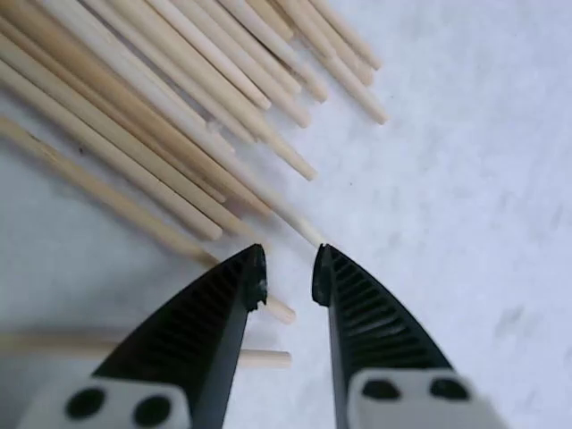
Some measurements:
Q: I'd like to know how much farther the spot at pixel (315, 55) is than the spot at pixel (37, 208) from where the camera is. Give it in centimeters. No need to be exact. Answer in JSON.
A: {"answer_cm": 3}
Q: I'd like to know how much farther the spot at pixel (160, 155) is than the spot at pixel (200, 345) from where the camera is. Give it in centimeters. No need to be exact. Answer in JSON.
A: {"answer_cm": 4}
Q: I'd like to know how much farther the spot at pixel (552, 155) is than the spot at pixel (59, 180) from where the camera is. Give it in centimeters. No need to be exact. Answer in JSON.
A: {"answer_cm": 7}
